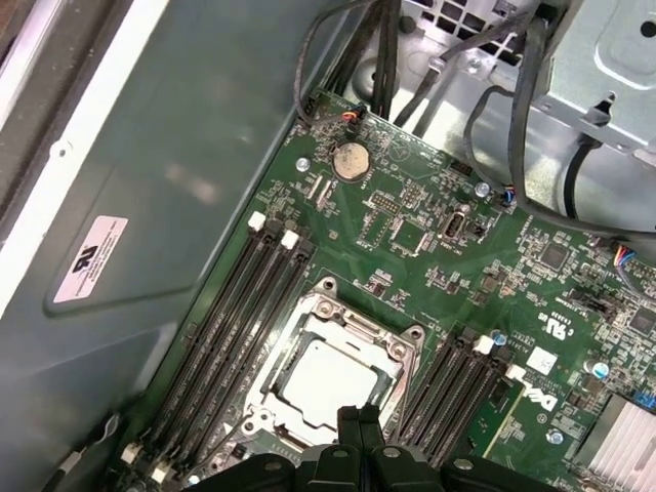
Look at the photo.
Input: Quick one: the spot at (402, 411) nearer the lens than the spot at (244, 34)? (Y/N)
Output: N.
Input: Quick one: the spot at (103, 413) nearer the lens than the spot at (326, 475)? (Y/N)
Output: N.
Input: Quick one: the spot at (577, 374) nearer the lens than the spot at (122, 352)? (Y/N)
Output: N.
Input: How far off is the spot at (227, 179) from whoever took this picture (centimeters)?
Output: Around 19.4 cm.
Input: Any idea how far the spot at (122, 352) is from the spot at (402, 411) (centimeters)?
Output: Around 14.6 cm.
